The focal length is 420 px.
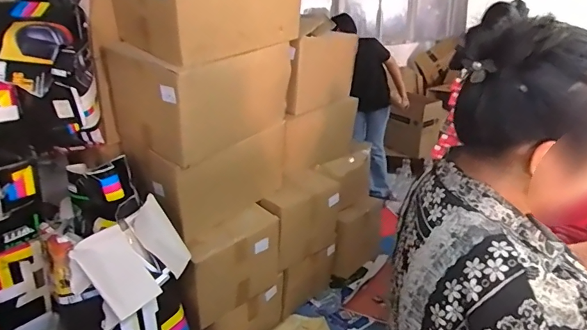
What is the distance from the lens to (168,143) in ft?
4.492

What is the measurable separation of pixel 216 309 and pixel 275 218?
1.265ft

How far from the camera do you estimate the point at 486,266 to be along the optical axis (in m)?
0.515

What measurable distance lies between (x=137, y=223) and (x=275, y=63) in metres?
0.700

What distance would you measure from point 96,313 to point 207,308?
1.497 feet

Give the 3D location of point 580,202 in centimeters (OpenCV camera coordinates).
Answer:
(80.7, 10.3, 120.4)

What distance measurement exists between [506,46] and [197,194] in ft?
3.704

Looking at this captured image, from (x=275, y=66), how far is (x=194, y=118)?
36.4cm

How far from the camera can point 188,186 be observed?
141.6 centimetres

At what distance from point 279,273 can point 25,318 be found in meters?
0.899

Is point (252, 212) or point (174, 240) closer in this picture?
point (174, 240)

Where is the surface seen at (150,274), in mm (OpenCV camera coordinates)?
(-374, 286, 1114)

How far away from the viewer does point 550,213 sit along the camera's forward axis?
123.6 cm

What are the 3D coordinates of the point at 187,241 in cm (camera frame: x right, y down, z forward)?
(-36.4, 26.2, 145.2)

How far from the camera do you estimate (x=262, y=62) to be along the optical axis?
1.428 metres

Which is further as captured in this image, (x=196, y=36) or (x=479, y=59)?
(x=196, y=36)

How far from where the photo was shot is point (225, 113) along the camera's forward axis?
138.9 cm

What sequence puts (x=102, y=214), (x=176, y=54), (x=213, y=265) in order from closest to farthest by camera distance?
(x=176, y=54), (x=102, y=214), (x=213, y=265)

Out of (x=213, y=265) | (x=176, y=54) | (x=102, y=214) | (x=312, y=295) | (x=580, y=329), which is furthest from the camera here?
(x=312, y=295)

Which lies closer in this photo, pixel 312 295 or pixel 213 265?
pixel 213 265

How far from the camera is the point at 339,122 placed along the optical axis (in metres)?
2.090

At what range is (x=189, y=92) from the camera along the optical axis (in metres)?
1.239

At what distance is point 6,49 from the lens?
3.646ft
